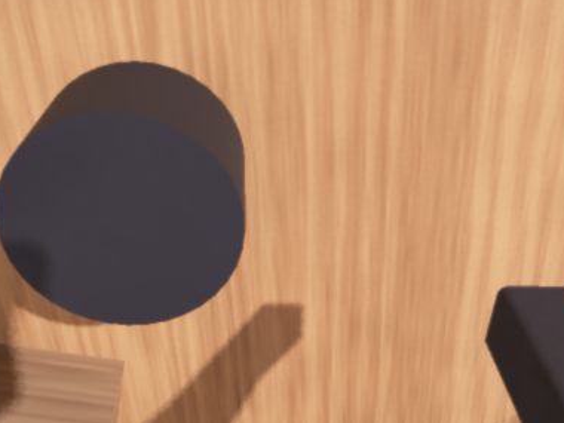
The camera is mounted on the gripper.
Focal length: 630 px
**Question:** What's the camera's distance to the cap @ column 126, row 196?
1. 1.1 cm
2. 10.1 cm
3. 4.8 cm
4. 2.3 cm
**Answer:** 2. 10.1 cm

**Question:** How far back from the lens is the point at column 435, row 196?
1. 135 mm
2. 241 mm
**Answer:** 1. 135 mm

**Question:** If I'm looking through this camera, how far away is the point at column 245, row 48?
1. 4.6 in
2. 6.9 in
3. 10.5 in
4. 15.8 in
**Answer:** 1. 4.6 in

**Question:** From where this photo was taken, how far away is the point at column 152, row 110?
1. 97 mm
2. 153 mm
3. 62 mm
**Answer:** 1. 97 mm

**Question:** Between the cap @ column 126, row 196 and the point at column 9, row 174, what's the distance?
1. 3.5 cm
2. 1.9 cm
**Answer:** 2. 1.9 cm

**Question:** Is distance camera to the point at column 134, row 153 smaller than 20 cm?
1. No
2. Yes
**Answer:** 2. Yes

